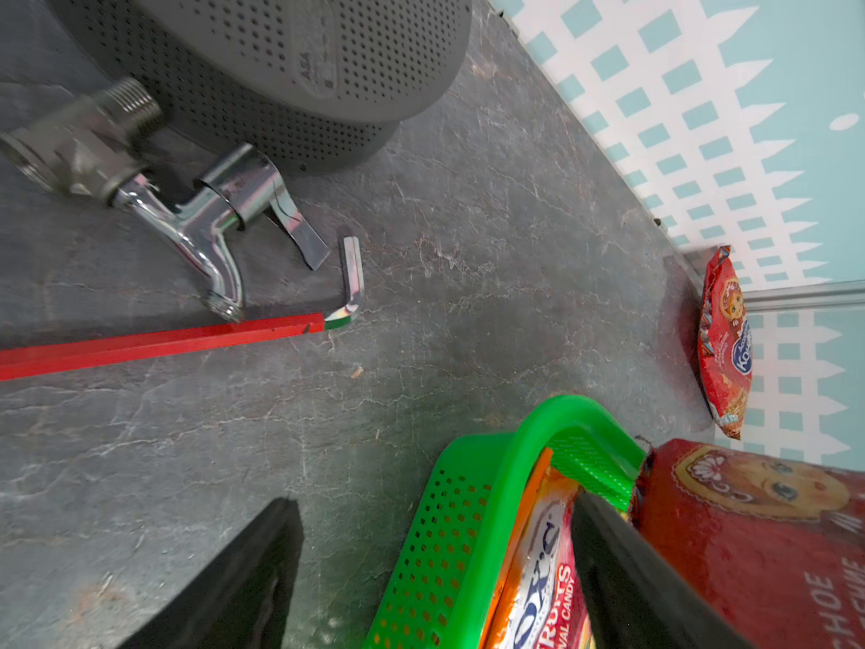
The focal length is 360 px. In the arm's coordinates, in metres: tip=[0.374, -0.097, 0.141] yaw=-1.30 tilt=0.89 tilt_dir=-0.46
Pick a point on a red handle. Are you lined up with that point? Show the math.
Red handle: pixel (31, 361)
Going straight down, the gripper lands at: (277, 445)
Error right in the picture ~ -0.094 m
Error up in the picture ~ 0.041 m
Picture right, in the arm's axes = (cos(yaw), sin(yaw)) = (cos(-1.30), sin(-1.30)) = (0.267, -0.964)
Picture up, in the arm's axes = (-sin(yaw), cos(yaw)) = (0.964, 0.267)
Move = error right * picture right + error up * picture up = -0.094 * (0.267, -0.964) + 0.041 * (0.964, 0.267) = (0.014, 0.102) m
Target = tip + move = (0.374, -0.097) + (0.014, 0.102) = (0.388, 0.005) m
Distance to move = sqrt(0.014**2 + 0.102**2) = 0.103 m
Lined up (within 0.02 m)? 0.103 >= 0.02, so no
